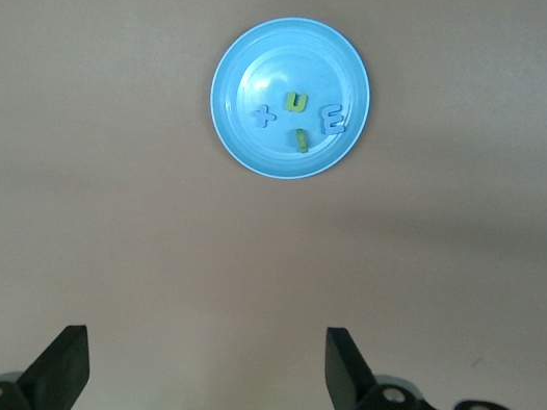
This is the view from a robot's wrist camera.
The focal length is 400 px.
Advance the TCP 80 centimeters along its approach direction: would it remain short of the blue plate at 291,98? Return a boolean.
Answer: false
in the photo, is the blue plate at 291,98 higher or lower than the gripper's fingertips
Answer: In the photo, the blue plate at 291,98 appears higher than the gripper's fingertips.
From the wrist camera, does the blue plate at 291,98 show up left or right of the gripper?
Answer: Looks like right.
